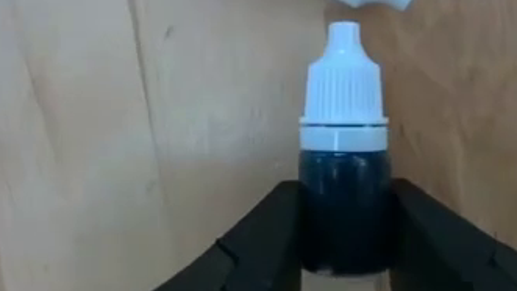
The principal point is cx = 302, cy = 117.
Report the vector from the camera to the small dark bottle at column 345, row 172 as three numbers in centimeters, with axes x forward, y right, z down.
Answer: 9.2, 0.8, 1.0
